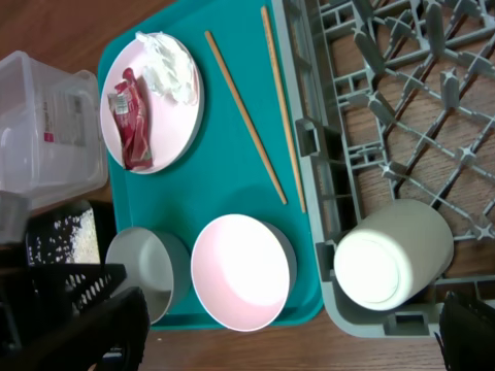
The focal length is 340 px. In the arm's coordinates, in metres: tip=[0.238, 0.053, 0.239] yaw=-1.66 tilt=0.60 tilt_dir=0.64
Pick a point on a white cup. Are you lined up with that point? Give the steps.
White cup: pixel (395, 251)
Spot straight below the gripper: (378, 240)
Offset right in the picture ≈ 0.011 m
Offset up in the picture ≈ -0.007 m
Picture right, in the arm's axes = (cos(yaw), sin(yaw)) = (cos(-1.66), sin(-1.66)) = (-0.089, -0.996)
Picture up, in the arm's axes = (-sin(yaw), cos(yaw)) = (0.996, -0.089)
Move = offset right × picture right + offset up × picture up = 0.011 × (-0.089, -0.996) + (-0.007) × (0.996, -0.089) = (-0.008, -0.010) m
Goal = tip + move = (0.238, 0.053) + (-0.008, -0.010) = (0.230, 0.043) m
Length of the move = √((-0.008)² + (-0.010)²) = 0.013 m
Lined up (within 0.02 m)? 0.013 < 0.02, so yes
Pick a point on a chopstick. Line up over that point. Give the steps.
Chopstick: pixel (207, 34)
Spot straight below the gripper: (378, 240)
Offset right in the picture ≈ -0.234 m
Offset up in the picture ≈ 0.224 m
Picture right, in the arm's axes = (cos(yaw), sin(yaw)) = (cos(-1.66), sin(-1.66)) = (-0.089, -0.996)
Picture up, in the arm's axes = (-sin(yaw), cos(yaw)) = (0.996, -0.089)
Move = offset right × picture right + offset up × picture up = -0.234 × (-0.089, -0.996) + 0.224 × (0.996, -0.089) = (0.244, 0.213) m
Goal = tip + move = (0.238, 0.053) + (0.244, 0.213) = (0.482, 0.266) m
Length of the move = √(0.244² + 0.213²) = 0.324 m
Already lined up (within 0.02 m)? 0.324 ≥ 0.02, so no
